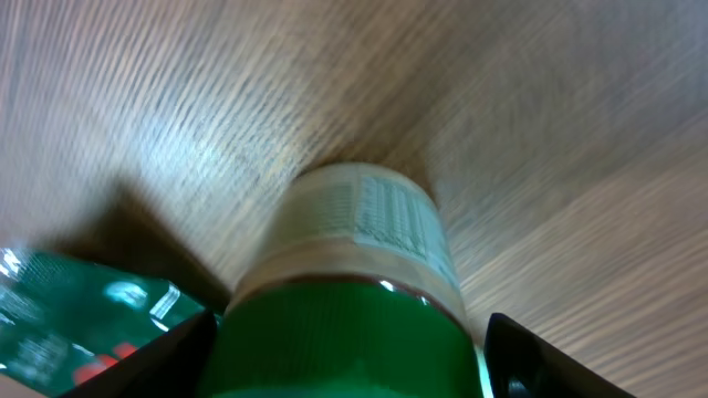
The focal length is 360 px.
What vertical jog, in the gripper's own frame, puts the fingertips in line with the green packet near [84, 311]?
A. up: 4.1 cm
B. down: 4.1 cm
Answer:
B
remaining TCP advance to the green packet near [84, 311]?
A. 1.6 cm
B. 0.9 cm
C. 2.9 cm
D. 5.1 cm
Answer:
D
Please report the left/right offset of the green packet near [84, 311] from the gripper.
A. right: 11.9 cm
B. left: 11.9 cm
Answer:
B
